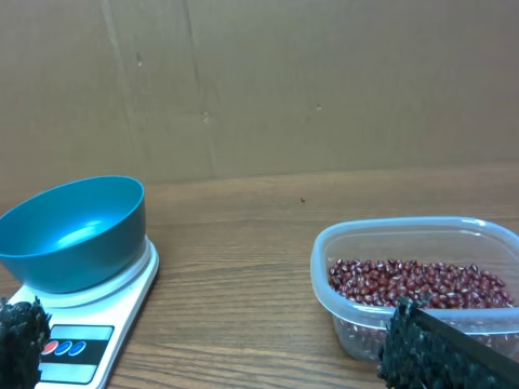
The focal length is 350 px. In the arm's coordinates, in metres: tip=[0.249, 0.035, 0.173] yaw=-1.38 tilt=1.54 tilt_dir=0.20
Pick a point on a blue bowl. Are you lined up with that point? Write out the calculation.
Blue bowl: pixel (49, 237)
Spot straight below the gripper: below the image
Gap right in the image ~ -0.237 m
Gap up in the image ~ 0.289 m
Image right, in the arm's axes = (cos(yaw), sin(yaw)) = (cos(-1.38), sin(-1.38)) = (0.190, -0.982)
Image up, in the arm's axes = (-sin(yaw), cos(yaw)) = (0.982, 0.190)
Move = gap right * image right + gap up * image up = -0.237 * (0.190, -0.982) + 0.289 * (0.982, 0.190) = (0.239, 0.288) m
Goal = tip + move = (0.249, 0.035) + (0.239, 0.288) = (0.488, 0.323) m
Distance to move = sqrt(0.239**2 + 0.288**2) = 0.374 m
Lined up (within 0.02 m)? 0.374 >= 0.02, so no
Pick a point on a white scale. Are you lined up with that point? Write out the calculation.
White scale: pixel (92, 312)
Spot straight below the gripper: below the image
Gap right in the image ~ -0.154 m
Gap up in the image ~ 0.185 m
Image right, in the arm's axes = (cos(yaw), sin(yaw)) = (cos(-1.38), sin(-1.38)) = (0.190, -0.982)
Image up, in the arm's axes = (-sin(yaw), cos(yaw)) = (0.982, 0.190)
Move = gap right * image right + gap up * image up = -0.154 * (0.190, -0.982) + 0.185 * (0.982, 0.190) = (0.152, 0.186) m
Goal = tip + move = (0.249, 0.035) + (0.152, 0.186) = (0.401, 0.221) m
Distance to move = sqrt(0.152**2 + 0.186**2) = 0.240 m
Lined up (within 0.02 m)? 0.240 >= 0.02, so no
